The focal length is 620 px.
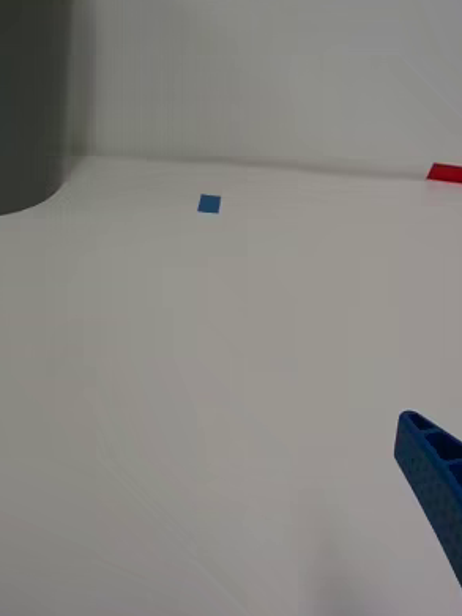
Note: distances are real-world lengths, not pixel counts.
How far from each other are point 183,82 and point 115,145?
100 millimetres

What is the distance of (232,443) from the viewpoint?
319mm

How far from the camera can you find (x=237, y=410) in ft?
1.119

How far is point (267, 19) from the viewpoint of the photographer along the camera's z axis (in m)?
0.572

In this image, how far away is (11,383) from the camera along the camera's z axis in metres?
0.335

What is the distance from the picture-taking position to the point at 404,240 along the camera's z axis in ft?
1.771

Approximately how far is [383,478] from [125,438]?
0.127 metres

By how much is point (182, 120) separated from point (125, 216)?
160 mm

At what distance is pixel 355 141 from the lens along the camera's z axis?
25.30 inches

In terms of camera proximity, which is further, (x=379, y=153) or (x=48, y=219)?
(x=379, y=153)

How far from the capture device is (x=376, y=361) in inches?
15.42

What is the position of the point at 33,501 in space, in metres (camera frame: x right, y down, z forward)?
(-0.088, 0.086, 0.274)

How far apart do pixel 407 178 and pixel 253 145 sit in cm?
16.6

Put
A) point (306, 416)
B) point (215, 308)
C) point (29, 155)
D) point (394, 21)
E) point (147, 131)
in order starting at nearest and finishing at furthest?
1. point (306, 416)
2. point (215, 308)
3. point (29, 155)
4. point (394, 21)
5. point (147, 131)

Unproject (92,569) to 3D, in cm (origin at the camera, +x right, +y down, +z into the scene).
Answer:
(-5.6, 10.5, 25.2)

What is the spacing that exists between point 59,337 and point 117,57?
344 mm

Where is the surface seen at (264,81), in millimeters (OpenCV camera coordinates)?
(33, -225, 606)

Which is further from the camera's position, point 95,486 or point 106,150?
point 106,150

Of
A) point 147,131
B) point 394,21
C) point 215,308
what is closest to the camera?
point 215,308

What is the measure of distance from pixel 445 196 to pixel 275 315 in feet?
1.003

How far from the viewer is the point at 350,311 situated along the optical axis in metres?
0.436

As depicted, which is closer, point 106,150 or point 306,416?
point 306,416

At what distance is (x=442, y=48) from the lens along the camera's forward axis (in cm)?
58.9
